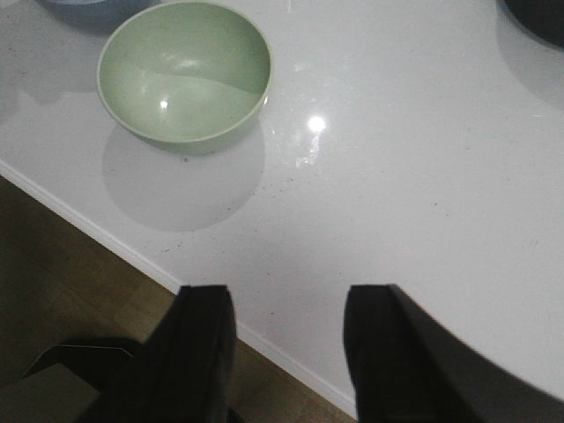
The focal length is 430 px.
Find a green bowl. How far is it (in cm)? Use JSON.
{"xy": [185, 66], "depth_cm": 39.0}
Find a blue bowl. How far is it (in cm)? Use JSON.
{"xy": [91, 13], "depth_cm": 37.4}
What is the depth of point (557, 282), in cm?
33.4
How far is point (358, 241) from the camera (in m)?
0.343
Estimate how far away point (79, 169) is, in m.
0.360
